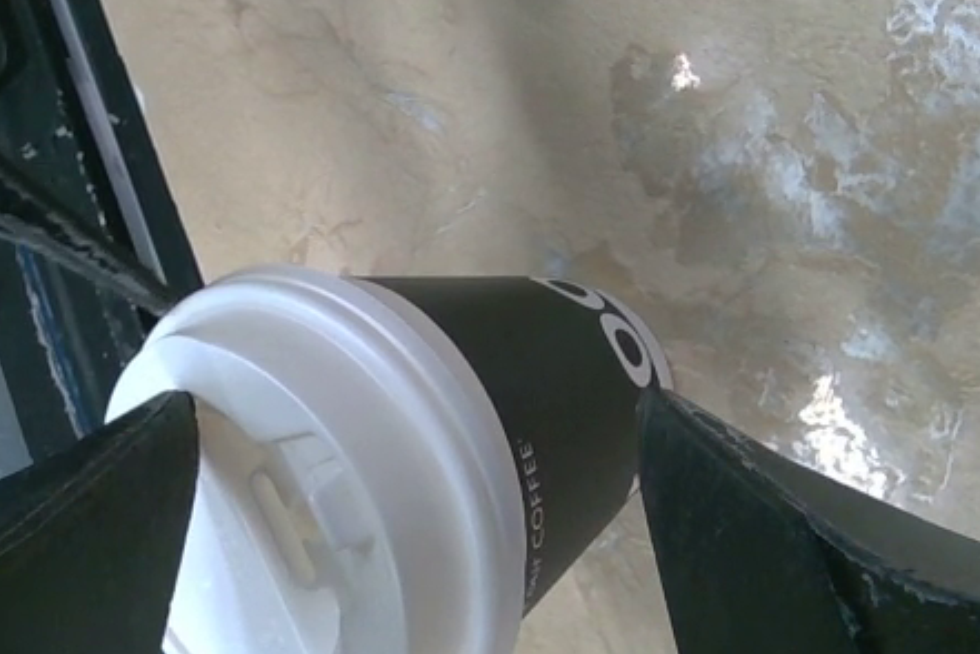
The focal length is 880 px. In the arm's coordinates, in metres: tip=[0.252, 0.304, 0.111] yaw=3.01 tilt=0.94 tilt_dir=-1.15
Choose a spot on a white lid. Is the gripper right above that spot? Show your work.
White lid: at (350, 590)
Going straight down, the gripper lands at: (416, 407)
Offset right in the picture ≈ 0.004 m
Offset up in the picture ≈ -0.023 m
Picture right, in the arm's axes = (cos(yaw), sin(yaw)) = (cos(3.01), sin(3.01)) = (-0.991, 0.131)
Picture up, in the arm's axes = (-sin(yaw), cos(yaw)) = (-0.131, -0.991)
Move = offset right × picture right + offset up × picture up = 0.004 × (-0.991, 0.131) + (-0.023) × (-0.131, -0.991) = (-0.001, 0.023) m
Target = tip + move = (0.252, 0.304) + (-0.001, 0.023) = (0.251, 0.327) m
Length of the move = √((-0.001)² + 0.023²) = 0.023 m
Lined up (within 0.02 m)? 0.023 ≥ 0.02, so no
